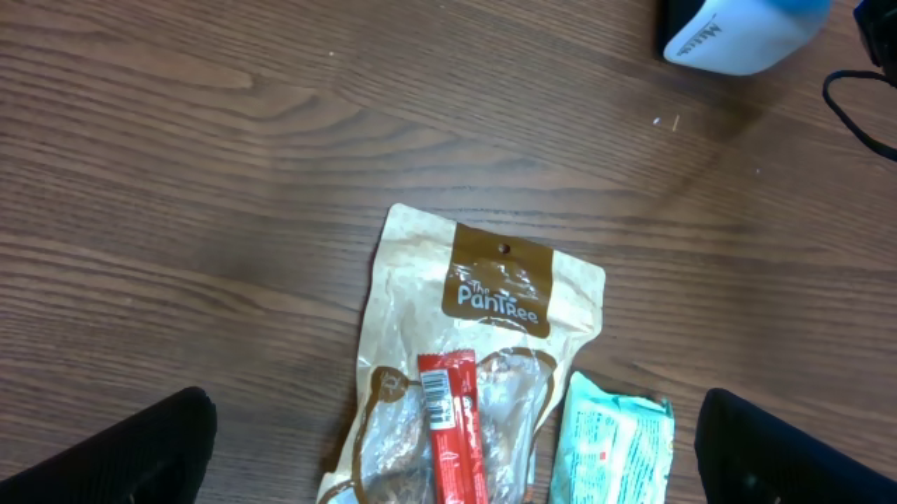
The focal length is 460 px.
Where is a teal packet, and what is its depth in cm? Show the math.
Pixel: (618, 427)
Endpoints: (560, 437), (672, 457)
Size in pixels = √((672 - 560)² + (457 - 437)²) = 114 px
Actual size ≈ 7.3 cm
Depth = focal length × actual size / size in pixels = 460 × 7.3 / 114 = 29.5 cm
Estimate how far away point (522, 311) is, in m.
0.28
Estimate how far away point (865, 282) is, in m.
0.37
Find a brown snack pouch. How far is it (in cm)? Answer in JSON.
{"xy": [478, 291], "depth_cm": 27.2}
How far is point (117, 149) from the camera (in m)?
0.25
